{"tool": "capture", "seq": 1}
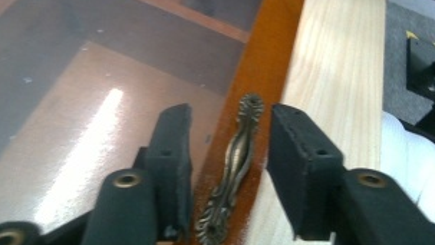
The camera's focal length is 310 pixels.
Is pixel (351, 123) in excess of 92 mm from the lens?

yes

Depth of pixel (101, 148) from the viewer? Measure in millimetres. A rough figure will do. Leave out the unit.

164

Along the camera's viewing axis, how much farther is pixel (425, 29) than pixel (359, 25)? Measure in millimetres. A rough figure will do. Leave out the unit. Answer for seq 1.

1260

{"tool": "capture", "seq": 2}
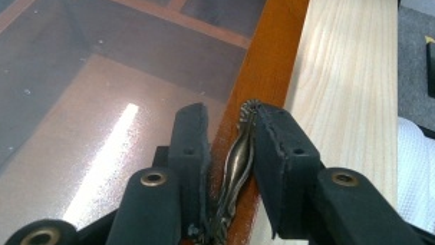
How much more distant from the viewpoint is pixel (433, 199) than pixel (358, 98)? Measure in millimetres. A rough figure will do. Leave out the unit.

40

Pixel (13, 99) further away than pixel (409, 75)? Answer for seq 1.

no

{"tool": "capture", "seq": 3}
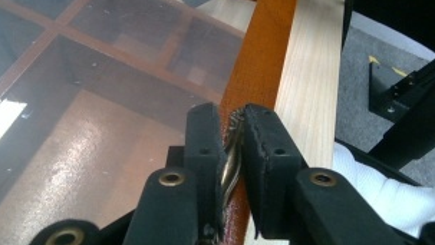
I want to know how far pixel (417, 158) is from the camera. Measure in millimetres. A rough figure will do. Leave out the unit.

501

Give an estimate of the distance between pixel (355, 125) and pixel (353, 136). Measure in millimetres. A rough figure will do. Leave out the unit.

60

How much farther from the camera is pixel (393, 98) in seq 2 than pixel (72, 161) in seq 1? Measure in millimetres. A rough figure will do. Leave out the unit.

78

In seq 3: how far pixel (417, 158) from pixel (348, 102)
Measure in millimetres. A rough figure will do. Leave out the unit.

925

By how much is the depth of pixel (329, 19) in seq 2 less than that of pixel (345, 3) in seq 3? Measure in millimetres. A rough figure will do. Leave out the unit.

145

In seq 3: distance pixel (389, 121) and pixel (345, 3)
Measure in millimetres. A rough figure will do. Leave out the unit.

1168

